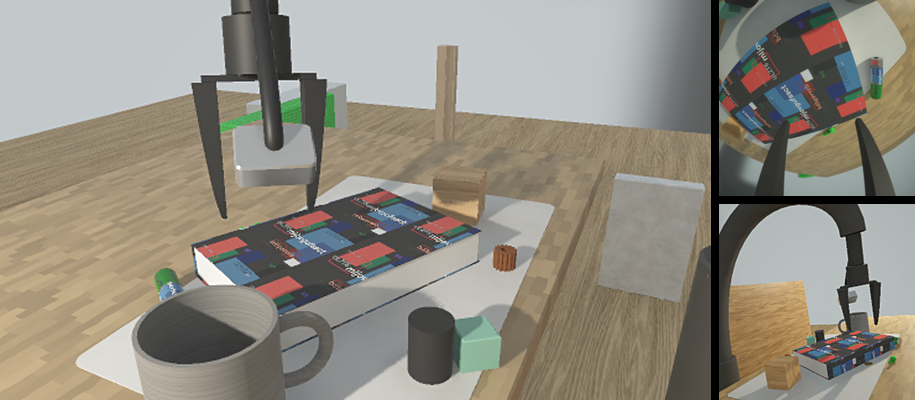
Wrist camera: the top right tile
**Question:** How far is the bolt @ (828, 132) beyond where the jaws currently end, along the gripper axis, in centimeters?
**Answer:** Around 4.4 cm.

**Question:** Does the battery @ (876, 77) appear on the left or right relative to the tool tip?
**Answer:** Right.

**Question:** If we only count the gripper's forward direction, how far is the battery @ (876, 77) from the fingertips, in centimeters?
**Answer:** Around 5.5 cm.

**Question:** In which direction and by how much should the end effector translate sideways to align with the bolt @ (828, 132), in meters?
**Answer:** Right by 0.016 m.

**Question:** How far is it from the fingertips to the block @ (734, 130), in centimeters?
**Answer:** Around 22.5 cm.

